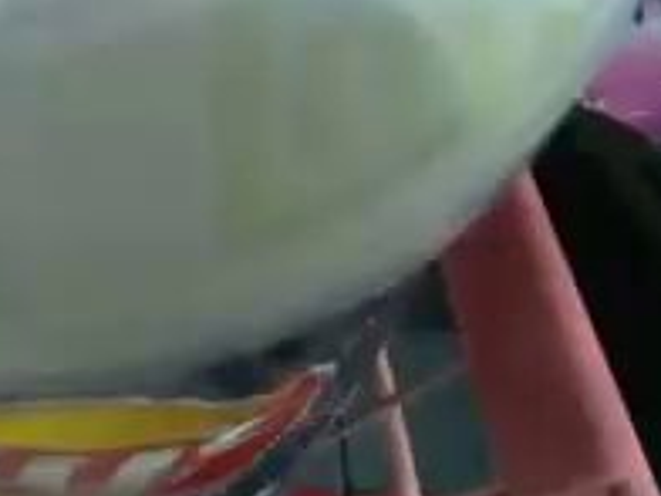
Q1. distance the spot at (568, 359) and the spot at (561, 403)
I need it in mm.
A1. 6 mm

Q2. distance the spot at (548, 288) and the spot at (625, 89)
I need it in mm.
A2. 313 mm

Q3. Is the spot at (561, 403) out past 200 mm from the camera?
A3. no

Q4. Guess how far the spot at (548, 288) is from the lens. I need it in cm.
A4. 16.6 cm

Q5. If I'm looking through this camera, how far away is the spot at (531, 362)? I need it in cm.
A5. 16.8 cm

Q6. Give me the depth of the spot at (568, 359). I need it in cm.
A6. 16.2 cm

